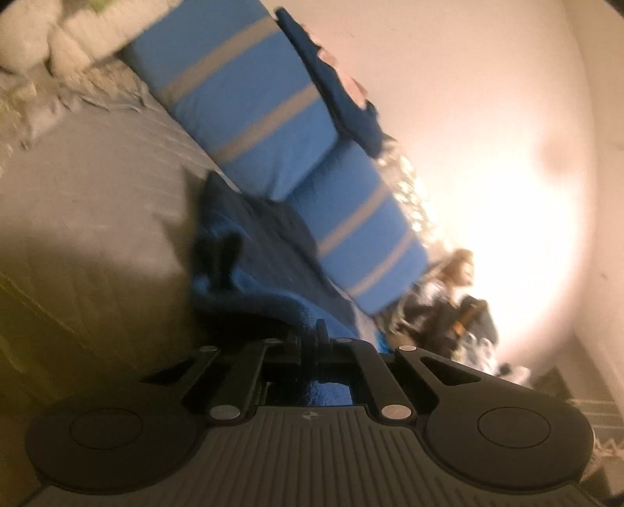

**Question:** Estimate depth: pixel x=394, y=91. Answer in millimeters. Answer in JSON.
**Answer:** {"result_mm": 889}

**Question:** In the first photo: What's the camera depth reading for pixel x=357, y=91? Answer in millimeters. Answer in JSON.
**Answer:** {"result_mm": 722}

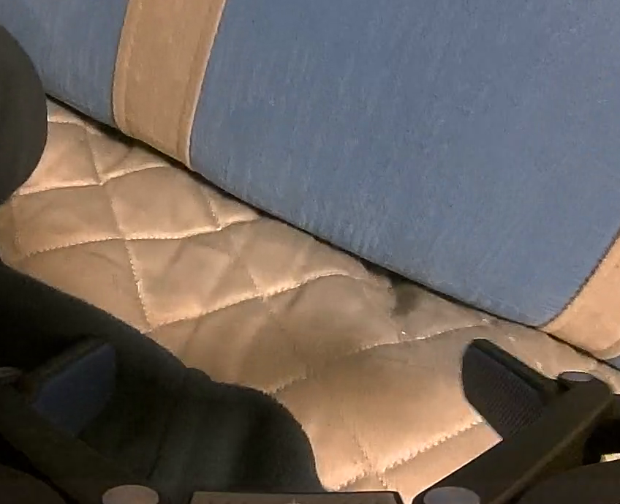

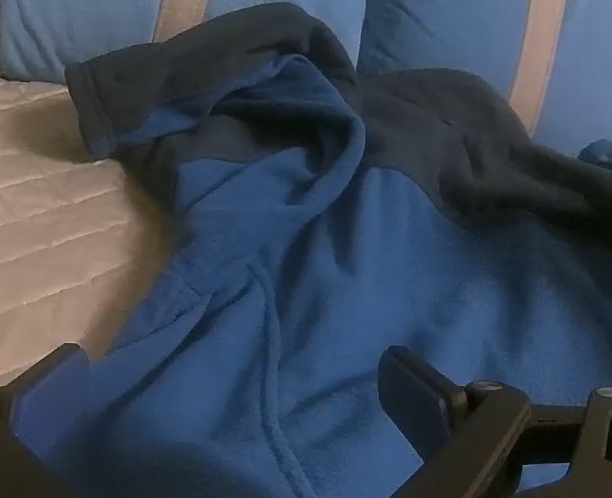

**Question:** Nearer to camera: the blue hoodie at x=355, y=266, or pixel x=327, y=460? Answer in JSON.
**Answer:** {"result": "pixel x=327, y=460"}

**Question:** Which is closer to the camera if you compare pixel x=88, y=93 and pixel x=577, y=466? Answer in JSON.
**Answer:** {"result": "pixel x=577, y=466"}

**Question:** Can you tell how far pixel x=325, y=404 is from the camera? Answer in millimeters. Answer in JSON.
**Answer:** {"result_mm": 273}

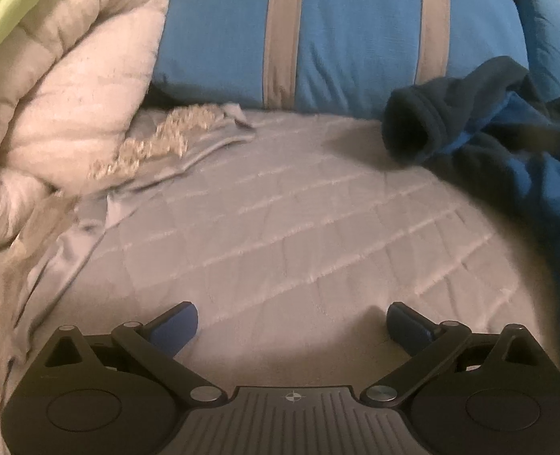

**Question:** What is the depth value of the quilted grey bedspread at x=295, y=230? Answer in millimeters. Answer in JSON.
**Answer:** {"result_mm": 202}

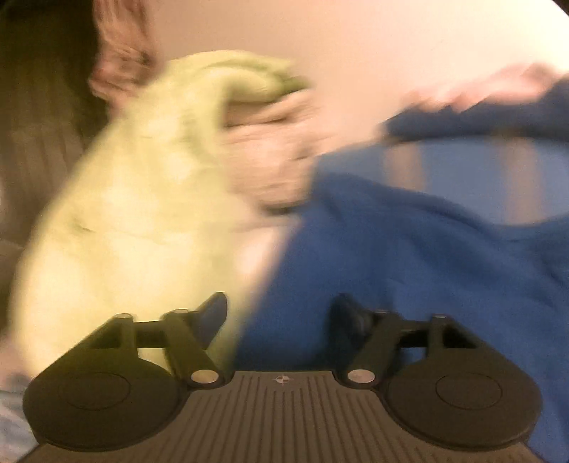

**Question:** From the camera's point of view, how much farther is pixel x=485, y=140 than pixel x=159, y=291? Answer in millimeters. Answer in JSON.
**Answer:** {"result_mm": 105}

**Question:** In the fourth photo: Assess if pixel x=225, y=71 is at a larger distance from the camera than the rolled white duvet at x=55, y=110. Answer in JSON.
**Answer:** {"result": true}

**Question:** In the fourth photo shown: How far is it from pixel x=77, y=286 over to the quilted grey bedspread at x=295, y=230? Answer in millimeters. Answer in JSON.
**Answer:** {"result_mm": 153}

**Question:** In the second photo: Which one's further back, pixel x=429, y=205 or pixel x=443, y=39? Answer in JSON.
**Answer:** {"result": "pixel x=429, y=205"}

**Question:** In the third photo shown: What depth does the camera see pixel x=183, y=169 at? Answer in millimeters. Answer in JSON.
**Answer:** {"result_mm": 388}

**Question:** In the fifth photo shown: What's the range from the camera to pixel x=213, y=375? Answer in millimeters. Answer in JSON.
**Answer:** {"result_mm": 60}

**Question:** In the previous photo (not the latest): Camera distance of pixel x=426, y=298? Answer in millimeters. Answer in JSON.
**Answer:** {"result_mm": 148}

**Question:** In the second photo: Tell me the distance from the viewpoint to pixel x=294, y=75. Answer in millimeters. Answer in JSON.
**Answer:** {"result_mm": 184}

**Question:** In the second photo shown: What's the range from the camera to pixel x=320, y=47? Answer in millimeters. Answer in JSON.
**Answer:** {"result_mm": 176}

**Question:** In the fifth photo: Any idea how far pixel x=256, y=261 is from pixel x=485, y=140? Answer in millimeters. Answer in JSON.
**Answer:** {"result_mm": 417}

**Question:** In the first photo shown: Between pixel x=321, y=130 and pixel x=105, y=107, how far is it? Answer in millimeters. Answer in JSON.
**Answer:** {"result_mm": 504}

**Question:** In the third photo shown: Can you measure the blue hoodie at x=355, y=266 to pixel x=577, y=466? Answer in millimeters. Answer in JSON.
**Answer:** {"result_mm": 278}

